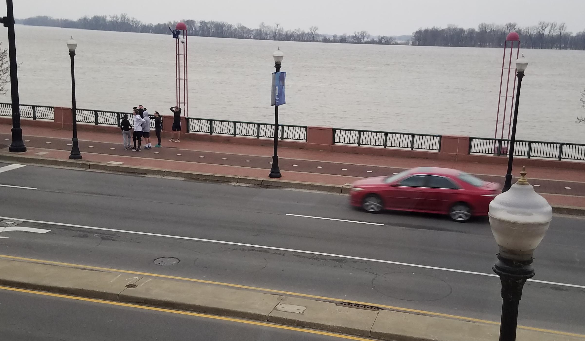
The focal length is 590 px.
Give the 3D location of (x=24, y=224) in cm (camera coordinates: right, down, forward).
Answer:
(-665, 135, 1459)

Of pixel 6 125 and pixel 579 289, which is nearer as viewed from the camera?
pixel 579 289

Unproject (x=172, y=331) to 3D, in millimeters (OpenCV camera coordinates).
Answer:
(-1866, 2491, 9101)

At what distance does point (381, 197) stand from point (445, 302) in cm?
644

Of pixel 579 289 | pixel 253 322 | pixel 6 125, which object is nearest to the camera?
pixel 253 322

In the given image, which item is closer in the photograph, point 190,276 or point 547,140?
point 190,276

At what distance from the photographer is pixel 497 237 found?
4.83 m

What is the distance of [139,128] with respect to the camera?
80.4 feet

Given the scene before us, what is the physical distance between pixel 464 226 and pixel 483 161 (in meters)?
9.47

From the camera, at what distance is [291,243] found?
13.9m

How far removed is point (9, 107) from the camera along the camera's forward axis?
45.7 meters

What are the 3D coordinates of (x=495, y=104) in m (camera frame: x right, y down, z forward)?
(27.52, -8.98, 79.50)

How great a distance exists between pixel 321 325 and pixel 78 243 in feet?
21.9

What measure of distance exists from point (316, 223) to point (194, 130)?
15695 mm

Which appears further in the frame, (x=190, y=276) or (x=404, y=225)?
(x=404, y=225)

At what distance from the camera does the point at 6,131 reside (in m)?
28.3

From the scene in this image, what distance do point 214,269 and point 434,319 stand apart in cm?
456

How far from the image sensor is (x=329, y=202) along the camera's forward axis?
18250 millimetres

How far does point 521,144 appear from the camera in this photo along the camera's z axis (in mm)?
27203

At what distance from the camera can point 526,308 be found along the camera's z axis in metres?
10.5

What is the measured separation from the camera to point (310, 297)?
10.7 meters

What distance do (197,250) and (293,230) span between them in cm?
278

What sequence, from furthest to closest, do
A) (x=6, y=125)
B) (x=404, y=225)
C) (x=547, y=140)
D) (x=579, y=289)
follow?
1. (x=547, y=140)
2. (x=6, y=125)
3. (x=404, y=225)
4. (x=579, y=289)
